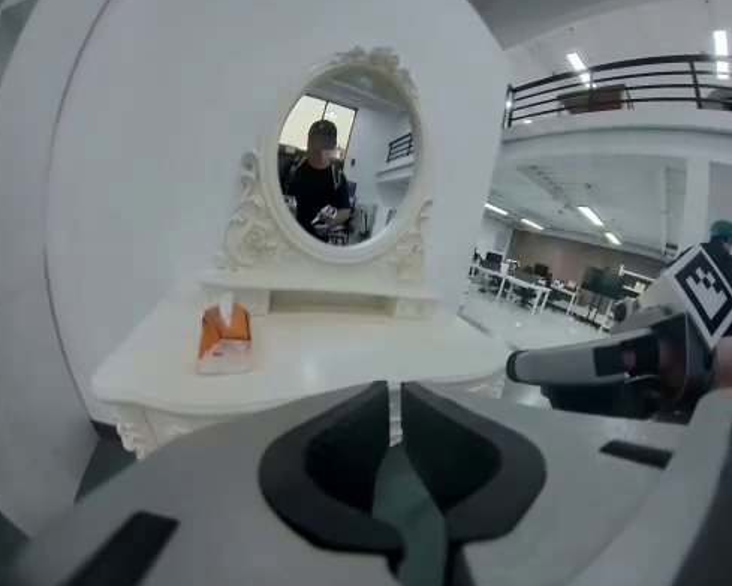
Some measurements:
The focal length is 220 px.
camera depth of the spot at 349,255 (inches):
29.5
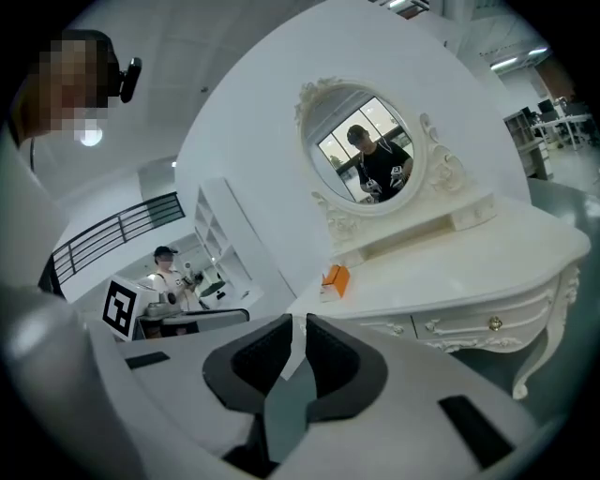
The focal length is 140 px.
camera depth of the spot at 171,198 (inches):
90.9
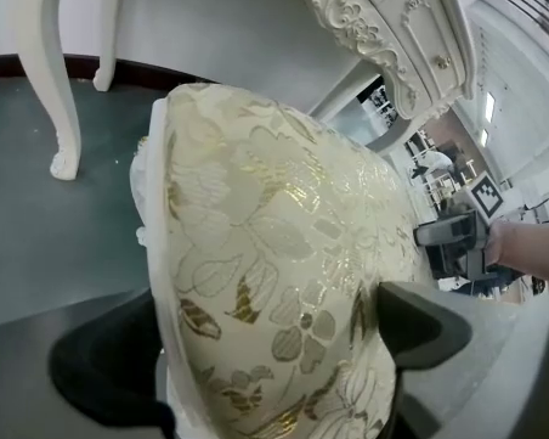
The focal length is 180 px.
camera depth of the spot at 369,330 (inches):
3.7
